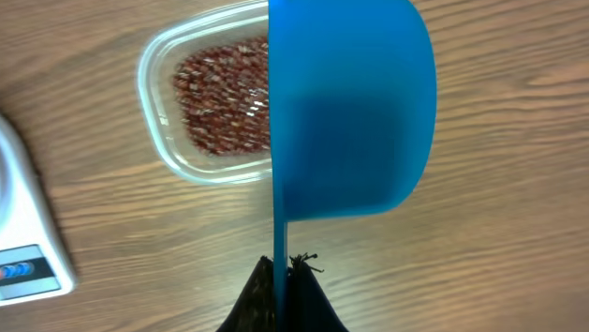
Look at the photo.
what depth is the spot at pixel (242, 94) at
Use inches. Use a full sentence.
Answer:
From where the picture was taken, the spot at pixel (242, 94) is about 9.8 in away.
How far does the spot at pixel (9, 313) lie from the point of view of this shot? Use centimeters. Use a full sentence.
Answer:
Along the camera's viewing axis, the spot at pixel (9, 313) is 32.2 cm out.
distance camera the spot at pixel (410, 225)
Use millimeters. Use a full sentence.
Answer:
In this image, the depth of the spot at pixel (410, 225) is roughly 311 mm.
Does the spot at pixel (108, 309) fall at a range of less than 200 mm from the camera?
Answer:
No.
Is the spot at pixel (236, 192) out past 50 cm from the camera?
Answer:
No.
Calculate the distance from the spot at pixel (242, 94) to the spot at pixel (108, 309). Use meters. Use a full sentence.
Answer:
The segment joining the spot at pixel (242, 94) and the spot at pixel (108, 309) has a length of 0.277 m.
